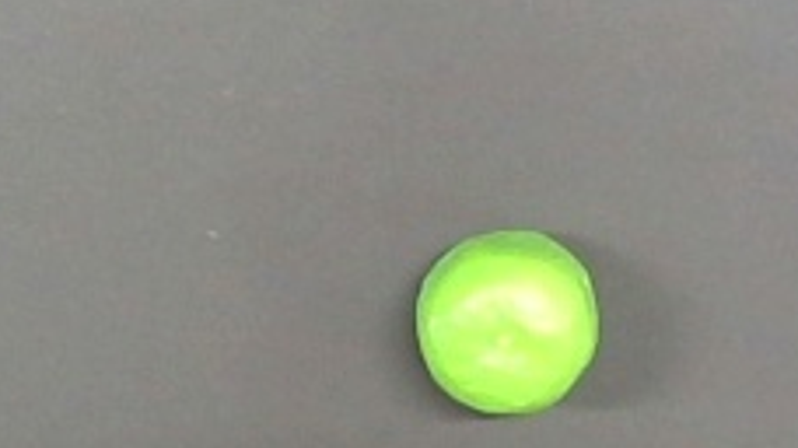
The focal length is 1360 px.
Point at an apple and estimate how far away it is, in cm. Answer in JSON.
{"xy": [505, 323], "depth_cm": 54.7}
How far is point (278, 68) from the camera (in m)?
0.598
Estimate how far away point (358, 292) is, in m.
0.616
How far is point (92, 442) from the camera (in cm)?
63.2
